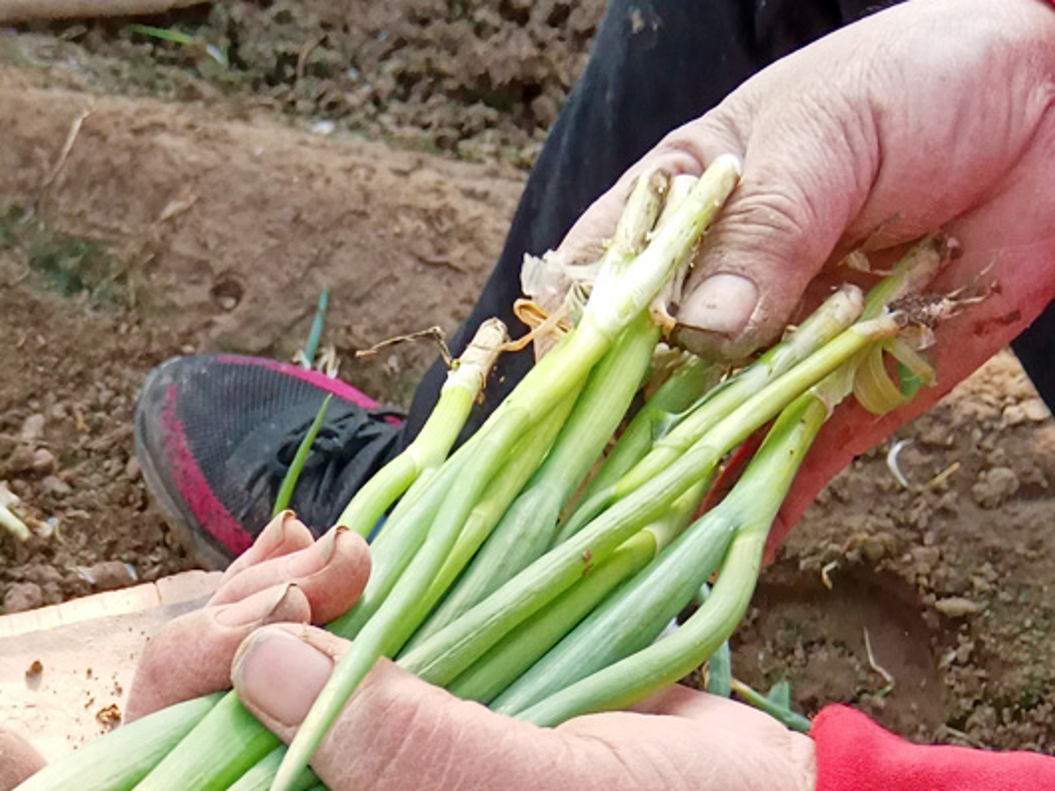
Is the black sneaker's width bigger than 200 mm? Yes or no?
no
